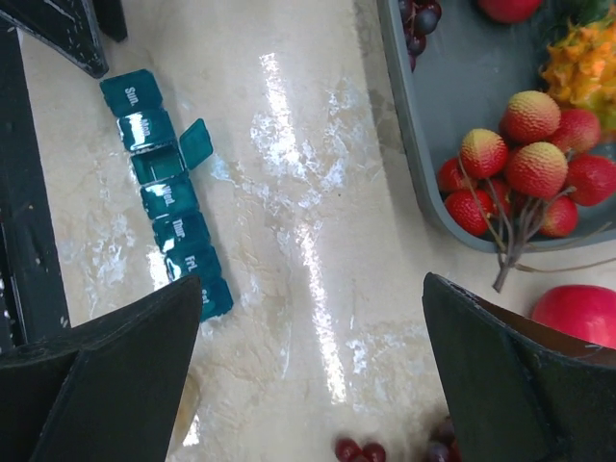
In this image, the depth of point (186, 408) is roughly 0.303 metres.
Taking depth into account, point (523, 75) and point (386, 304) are 0.266 metres apart.
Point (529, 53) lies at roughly 0.376 metres from the camera.
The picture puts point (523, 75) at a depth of 0.373 metres.
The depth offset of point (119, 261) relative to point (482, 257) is -0.047 metres.
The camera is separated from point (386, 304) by 0.340 metres.
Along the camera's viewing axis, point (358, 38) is 0.354 metres out.
